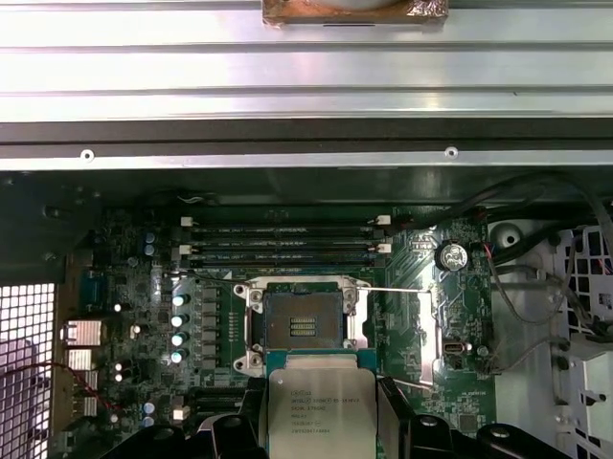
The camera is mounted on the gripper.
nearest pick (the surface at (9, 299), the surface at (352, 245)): the surface at (9, 299)
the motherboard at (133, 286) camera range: 29 cm
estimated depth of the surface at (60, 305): 25 cm
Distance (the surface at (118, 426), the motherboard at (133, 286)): 10 cm
